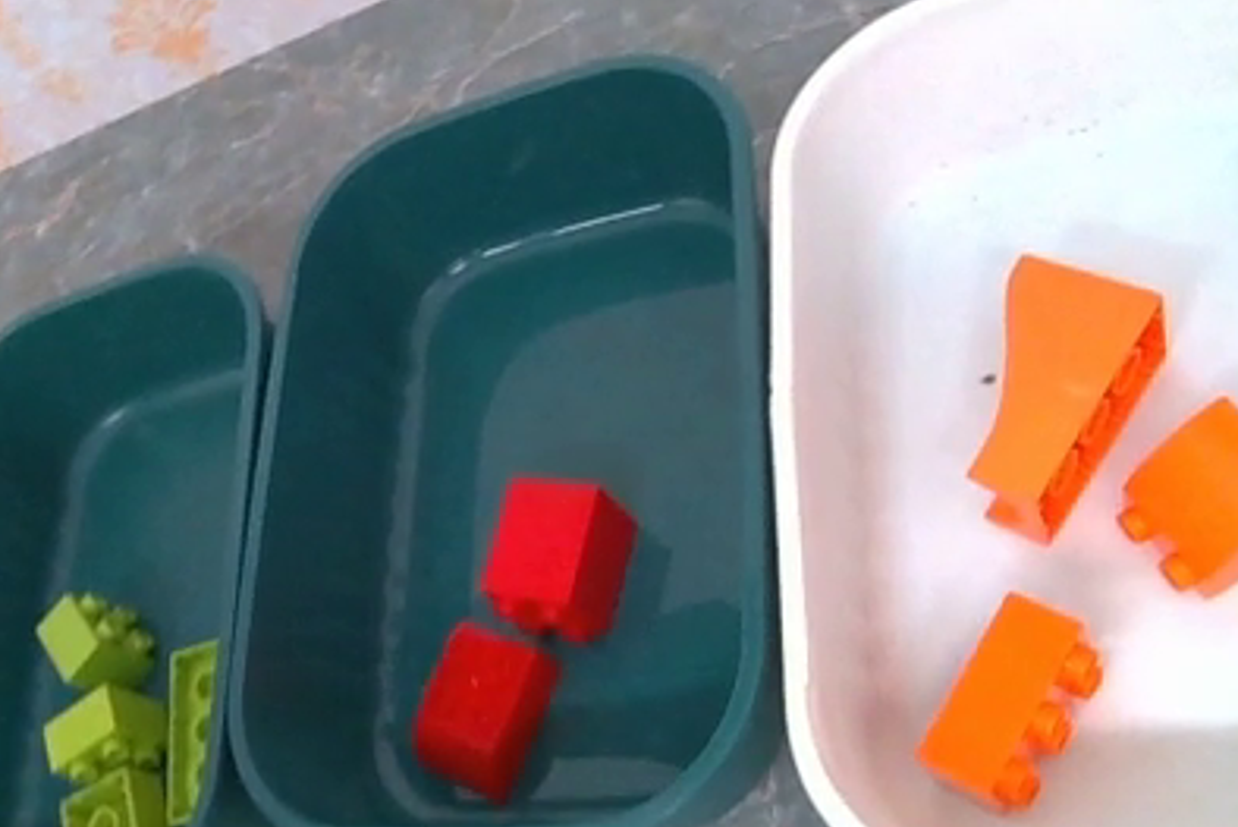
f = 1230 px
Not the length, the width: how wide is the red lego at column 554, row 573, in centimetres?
About 4.1 cm.
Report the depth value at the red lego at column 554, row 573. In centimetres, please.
About 36.5 cm.
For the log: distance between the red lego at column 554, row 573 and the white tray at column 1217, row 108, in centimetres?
About 22.7 cm.
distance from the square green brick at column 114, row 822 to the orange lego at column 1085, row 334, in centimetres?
About 34.1 cm.
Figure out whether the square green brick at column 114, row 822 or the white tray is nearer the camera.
The white tray.
